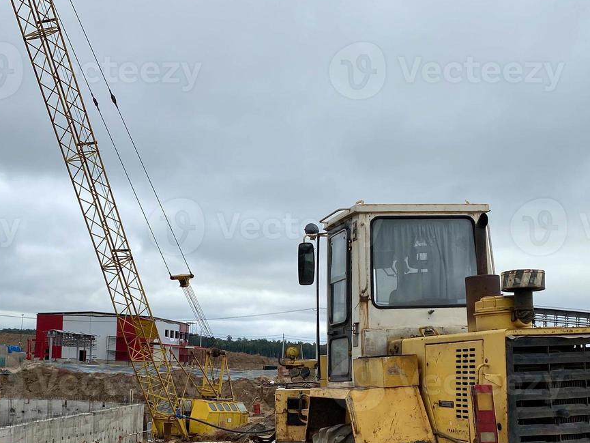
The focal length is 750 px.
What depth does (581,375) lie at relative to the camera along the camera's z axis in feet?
17.1

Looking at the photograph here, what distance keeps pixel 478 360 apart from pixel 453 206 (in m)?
2.12

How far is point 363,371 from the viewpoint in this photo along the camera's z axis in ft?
20.6

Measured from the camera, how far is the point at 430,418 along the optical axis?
568 cm

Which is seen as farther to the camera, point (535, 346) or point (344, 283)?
point (344, 283)

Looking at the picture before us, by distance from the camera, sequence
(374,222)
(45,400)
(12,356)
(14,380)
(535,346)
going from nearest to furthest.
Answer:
(535,346) < (374,222) < (45,400) < (14,380) < (12,356)

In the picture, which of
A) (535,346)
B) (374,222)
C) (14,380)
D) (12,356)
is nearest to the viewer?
(535,346)

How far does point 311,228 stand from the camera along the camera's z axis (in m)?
7.52

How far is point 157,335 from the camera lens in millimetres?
32545

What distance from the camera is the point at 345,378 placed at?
715 cm

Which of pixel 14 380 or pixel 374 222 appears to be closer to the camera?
pixel 374 222

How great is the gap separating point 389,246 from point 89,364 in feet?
173

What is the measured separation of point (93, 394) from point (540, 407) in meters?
42.1

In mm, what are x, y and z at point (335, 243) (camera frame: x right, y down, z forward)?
(414, 222, 7487)

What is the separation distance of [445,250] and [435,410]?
1774 millimetres

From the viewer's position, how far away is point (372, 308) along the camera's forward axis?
666 cm

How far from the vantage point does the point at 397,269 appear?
6.80m

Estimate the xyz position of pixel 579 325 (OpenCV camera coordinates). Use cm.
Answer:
(208, 76, 530)

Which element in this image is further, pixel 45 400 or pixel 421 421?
pixel 45 400

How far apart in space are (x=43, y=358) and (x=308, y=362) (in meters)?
59.2

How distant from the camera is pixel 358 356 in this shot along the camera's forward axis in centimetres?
668

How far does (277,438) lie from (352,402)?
9.61 ft

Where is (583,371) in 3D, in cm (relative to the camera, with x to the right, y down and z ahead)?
(208, 109, 522)
